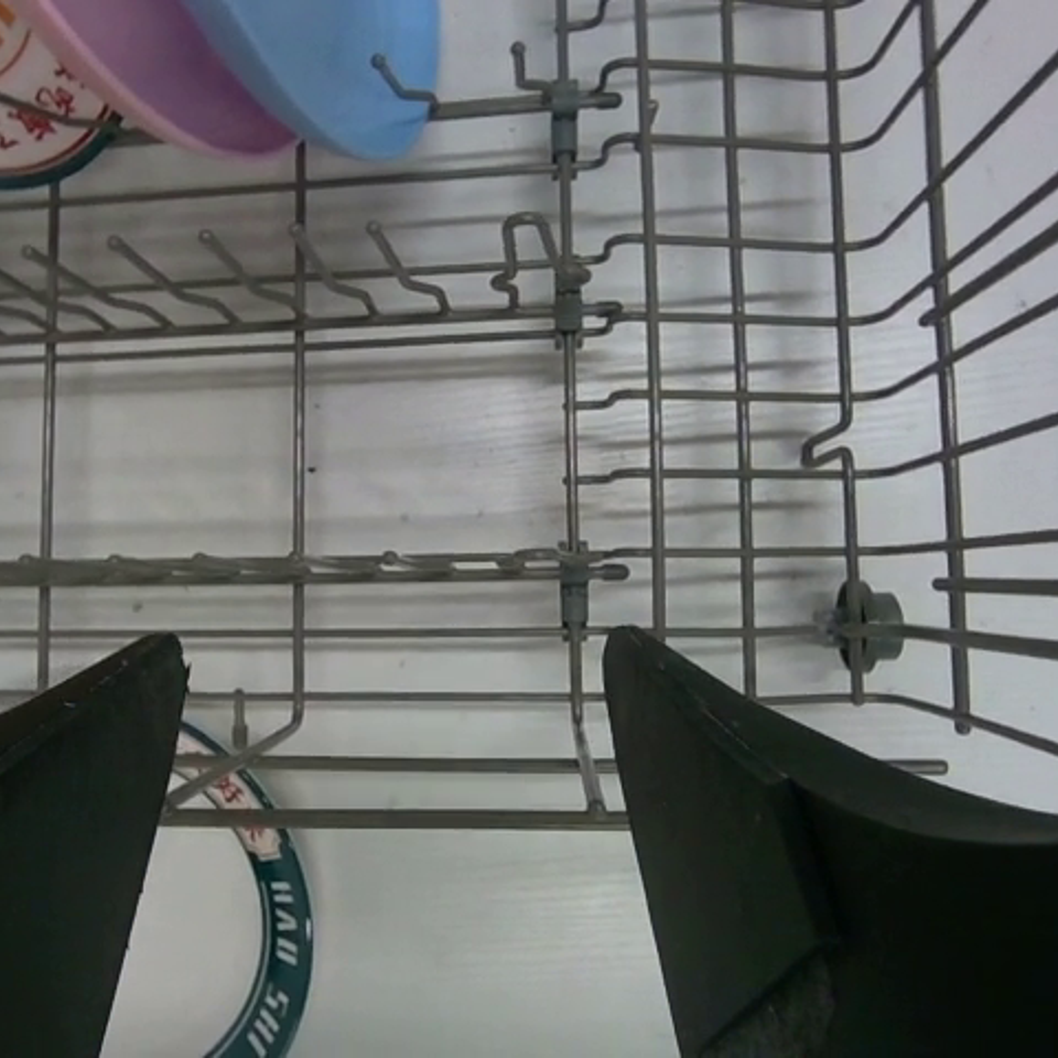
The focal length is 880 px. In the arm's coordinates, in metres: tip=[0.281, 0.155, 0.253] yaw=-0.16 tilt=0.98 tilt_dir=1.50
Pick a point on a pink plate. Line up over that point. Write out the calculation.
Pink plate: at (142, 54)
Going straight down, the gripper lands at: (487, 630)
Gap right in the image: about -0.081 m
Gap up in the image: about 0.163 m
Image right, in the arm's axes = (cos(yaw), sin(yaw)) = (cos(-0.16), sin(-0.16)) = (0.987, -0.159)
Image up, in the arm's axes = (-sin(yaw), cos(yaw)) = (0.159, 0.987)
Move = gap right * image right + gap up * image up = -0.081 * (0.987, -0.159) + 0.163 * (0.159, 0.987) = (-0.054, 0.174) m
Goal = tip + move = (0.281, 0.155) + (-0.054, 0.174) = (0.227, 0.329) m
Distance to move = sqrt((-0.054)^2 + 0.174^2) = 0.182 m
Lined up before the move (within 0.02 m)? 0.182 >= 0.02, so no
